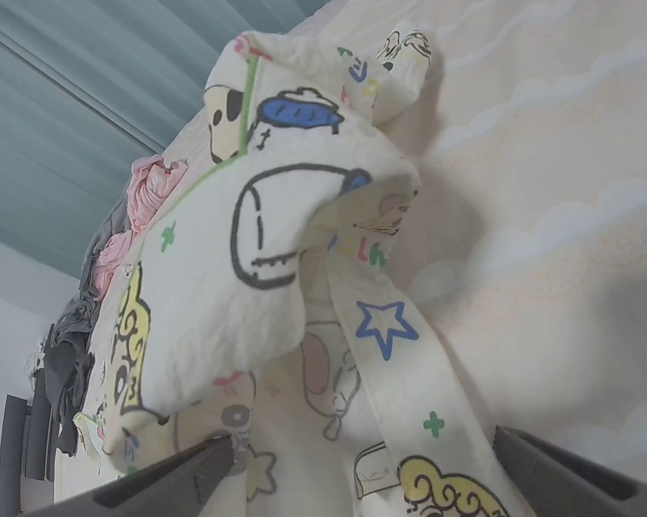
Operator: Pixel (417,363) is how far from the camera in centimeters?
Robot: 9.1 cm
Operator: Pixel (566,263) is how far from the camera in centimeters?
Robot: 7.8 cm
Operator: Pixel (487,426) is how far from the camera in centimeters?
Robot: 7.2 cm
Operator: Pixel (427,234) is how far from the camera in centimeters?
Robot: 12.4 cm
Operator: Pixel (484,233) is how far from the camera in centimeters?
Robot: 10.6 cm
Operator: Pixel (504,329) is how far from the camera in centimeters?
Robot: 8.4 cm
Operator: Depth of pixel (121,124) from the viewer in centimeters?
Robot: 128.2 cm
